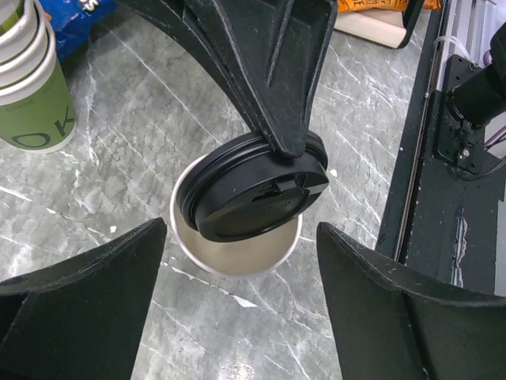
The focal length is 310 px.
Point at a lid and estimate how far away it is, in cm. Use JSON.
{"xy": [245, 190], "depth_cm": 13.9}
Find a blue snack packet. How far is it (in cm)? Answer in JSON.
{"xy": [73, 17], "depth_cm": 29.1}
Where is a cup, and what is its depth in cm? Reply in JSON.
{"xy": [218, 261], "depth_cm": 19.3}
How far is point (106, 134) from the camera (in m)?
0.315
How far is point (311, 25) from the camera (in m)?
0.156
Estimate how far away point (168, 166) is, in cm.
31.9
